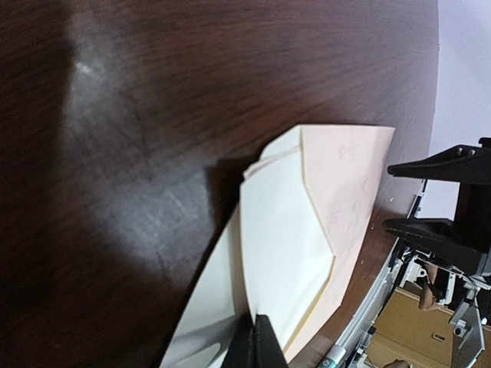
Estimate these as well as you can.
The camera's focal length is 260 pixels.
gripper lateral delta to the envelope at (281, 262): Right by 10 millimetres
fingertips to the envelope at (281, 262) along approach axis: 15 millimetres
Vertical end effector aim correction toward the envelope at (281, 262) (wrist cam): Up
